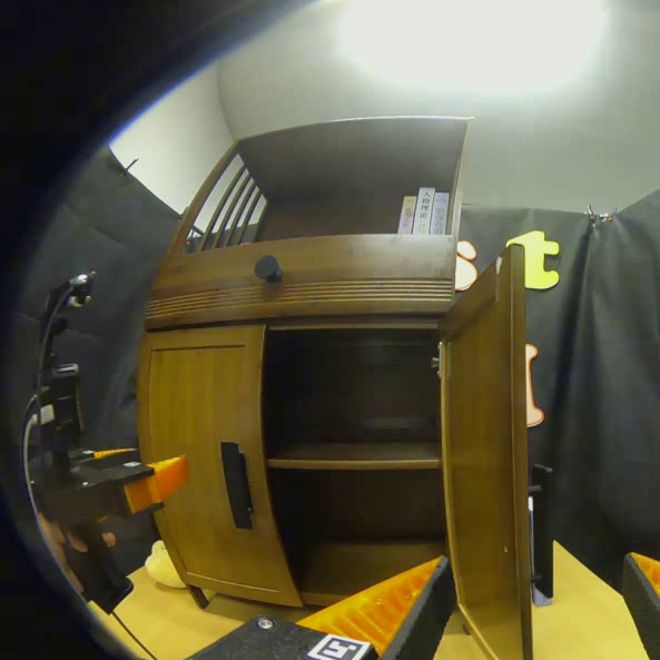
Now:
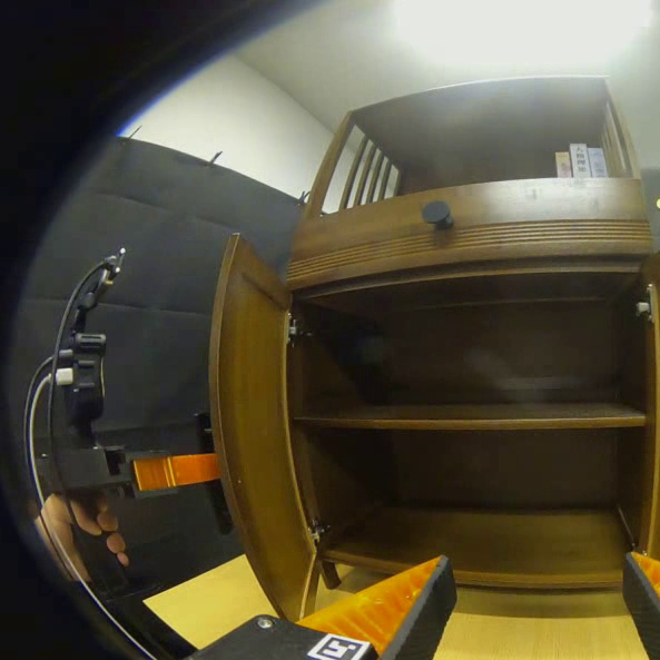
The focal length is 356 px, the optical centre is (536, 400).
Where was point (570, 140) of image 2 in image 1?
[426, 182]
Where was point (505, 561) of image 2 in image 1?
[340, 589]
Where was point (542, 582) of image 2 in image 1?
hidden
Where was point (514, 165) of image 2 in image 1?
[366, 206]
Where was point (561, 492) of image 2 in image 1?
[393, 524]
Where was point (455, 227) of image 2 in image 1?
[283, 281]
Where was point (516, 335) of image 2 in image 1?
[346, 375]
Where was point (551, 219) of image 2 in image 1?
[363, 276]
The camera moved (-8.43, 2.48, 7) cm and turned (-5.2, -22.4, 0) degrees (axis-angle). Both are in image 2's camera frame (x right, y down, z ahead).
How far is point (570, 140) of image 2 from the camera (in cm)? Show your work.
Same point in image 1: (426, 182)
Lens distortion: too large to triangulate
Estimated depth ≈ 62.0 cm
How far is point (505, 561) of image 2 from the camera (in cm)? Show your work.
Same point in image 1: (340, 589)
Lens distortion: too large to triangulate
Estimated depth ≈ 55.8 cm
